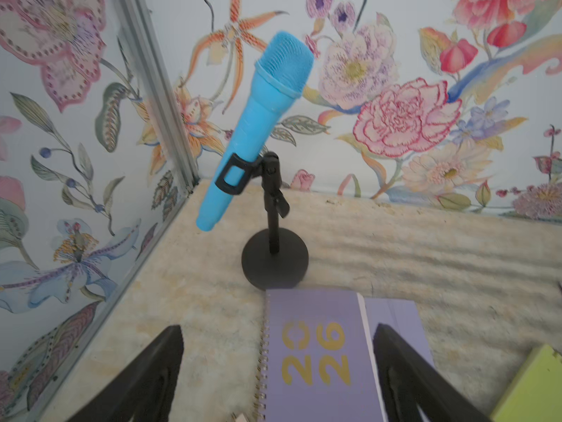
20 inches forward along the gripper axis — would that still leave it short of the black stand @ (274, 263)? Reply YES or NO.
NO
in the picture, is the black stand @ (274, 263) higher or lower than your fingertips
higher
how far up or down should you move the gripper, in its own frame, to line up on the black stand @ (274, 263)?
down by 6.3 inches
